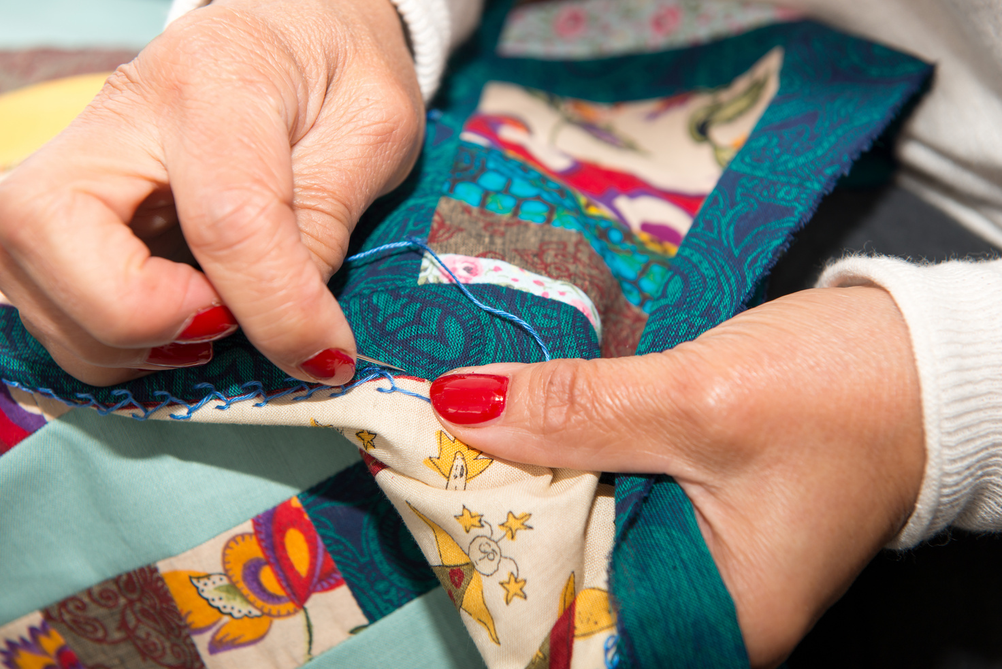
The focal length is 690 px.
- The floral print fabric located at (508, 280) is how far from the brown linen patch located at (544, 261)? Round it.
- That's roughly 1 centimeter.
